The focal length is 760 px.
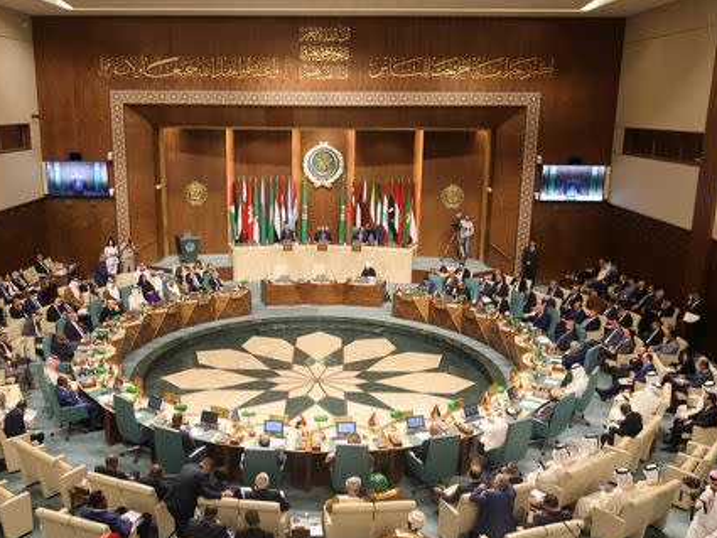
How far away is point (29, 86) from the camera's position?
19.1m

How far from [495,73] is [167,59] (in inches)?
325

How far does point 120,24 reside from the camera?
19.2 meters

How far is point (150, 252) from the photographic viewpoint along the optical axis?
20816 millimetres

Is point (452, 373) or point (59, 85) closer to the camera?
point (452, 373)

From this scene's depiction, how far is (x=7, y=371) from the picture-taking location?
12031mm

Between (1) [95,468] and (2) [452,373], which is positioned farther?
(2) [452,373]

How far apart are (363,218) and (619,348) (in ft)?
34.4

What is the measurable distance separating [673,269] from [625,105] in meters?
5.00

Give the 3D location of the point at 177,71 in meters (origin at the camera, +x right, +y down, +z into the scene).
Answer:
(-4.60, -4.99, 19.51)

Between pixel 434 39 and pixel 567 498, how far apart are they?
530 inches

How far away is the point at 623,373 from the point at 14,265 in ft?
45.8

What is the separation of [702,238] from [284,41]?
10852 millimetres

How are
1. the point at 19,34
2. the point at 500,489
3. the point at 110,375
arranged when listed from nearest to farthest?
the point at 500,489 < the point at 110,375 < the point at 19,34

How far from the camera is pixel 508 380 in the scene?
43.5ft

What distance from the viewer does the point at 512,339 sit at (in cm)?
1414

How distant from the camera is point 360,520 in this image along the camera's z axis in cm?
787

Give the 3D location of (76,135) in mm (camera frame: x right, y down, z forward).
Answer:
(-7309, -3436, 19676)

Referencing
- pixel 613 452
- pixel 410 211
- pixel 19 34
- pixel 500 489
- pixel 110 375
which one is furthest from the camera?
pixel 410 211

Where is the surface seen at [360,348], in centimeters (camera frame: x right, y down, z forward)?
(3, 165, 1560)

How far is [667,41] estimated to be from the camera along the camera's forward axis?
17142mm

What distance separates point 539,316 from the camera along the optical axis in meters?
15.2

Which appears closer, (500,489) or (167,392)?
(500,489)
